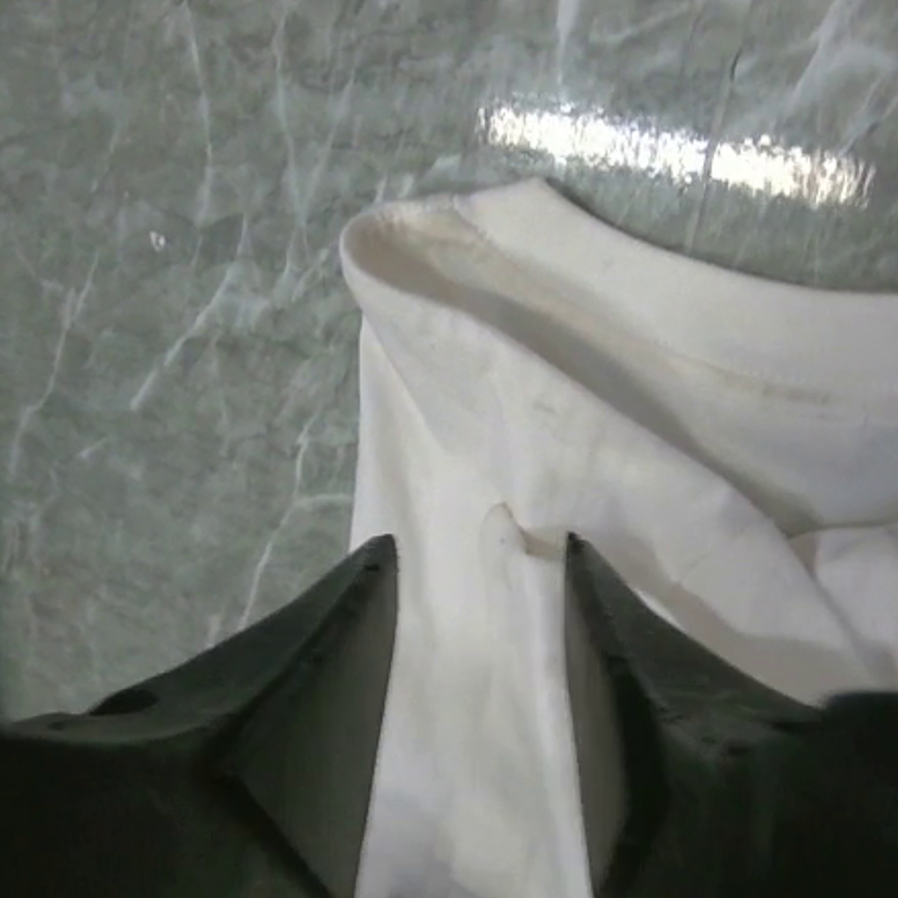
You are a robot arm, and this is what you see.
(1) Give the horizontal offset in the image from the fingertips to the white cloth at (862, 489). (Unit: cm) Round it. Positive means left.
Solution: -8
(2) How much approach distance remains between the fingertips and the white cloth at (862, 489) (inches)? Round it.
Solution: 1
